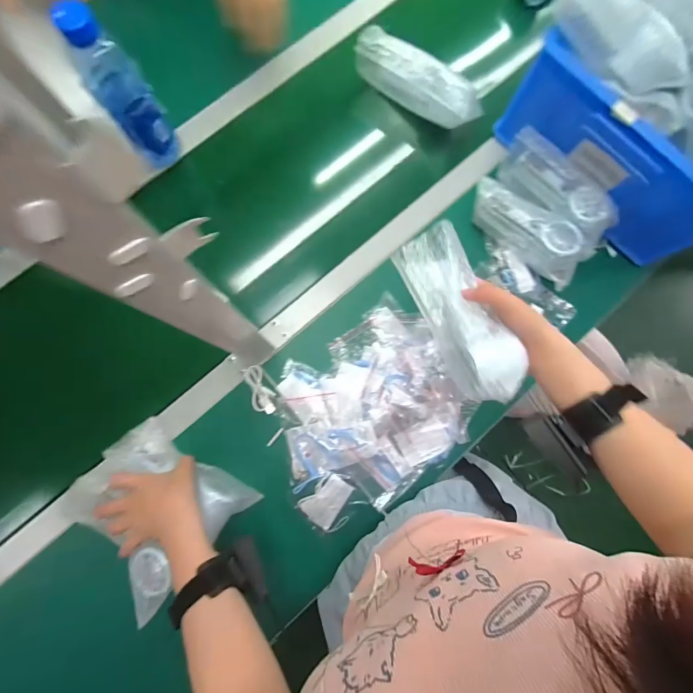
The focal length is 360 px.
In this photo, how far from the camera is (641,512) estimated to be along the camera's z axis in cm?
32.6

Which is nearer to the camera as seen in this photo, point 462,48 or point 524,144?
point 524,144

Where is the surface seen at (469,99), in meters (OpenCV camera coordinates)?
(0.182, -0.367, 0.539)

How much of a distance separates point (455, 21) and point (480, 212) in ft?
1.830

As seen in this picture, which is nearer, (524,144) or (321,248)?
(524,144)

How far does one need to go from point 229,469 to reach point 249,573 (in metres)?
0.150

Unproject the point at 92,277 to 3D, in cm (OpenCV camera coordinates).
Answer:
(-12.0, -3.3, 17.1)

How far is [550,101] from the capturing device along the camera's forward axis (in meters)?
0.509

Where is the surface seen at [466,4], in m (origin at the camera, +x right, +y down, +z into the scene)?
(0.252, -0.716, 0.759)

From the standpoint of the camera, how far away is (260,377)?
21.09 inches

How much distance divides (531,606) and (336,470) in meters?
0.350

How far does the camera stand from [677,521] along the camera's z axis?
301 millimetres

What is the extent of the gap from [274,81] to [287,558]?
0.753 m

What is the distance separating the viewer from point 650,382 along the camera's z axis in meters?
0.973

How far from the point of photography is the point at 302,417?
20.77 inches

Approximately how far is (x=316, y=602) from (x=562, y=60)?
77.1 cm

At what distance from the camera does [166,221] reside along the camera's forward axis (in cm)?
60.5

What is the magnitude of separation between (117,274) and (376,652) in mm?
243

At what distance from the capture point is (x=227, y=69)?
0.608 meters

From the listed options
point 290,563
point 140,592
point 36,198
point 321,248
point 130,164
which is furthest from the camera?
point 321,248

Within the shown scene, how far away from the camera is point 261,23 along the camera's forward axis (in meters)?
0.541

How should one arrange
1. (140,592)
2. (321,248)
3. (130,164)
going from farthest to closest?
(321,248) → (140,592) → (130,164)

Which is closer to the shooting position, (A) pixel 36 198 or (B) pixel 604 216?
(A) pixel 36 198
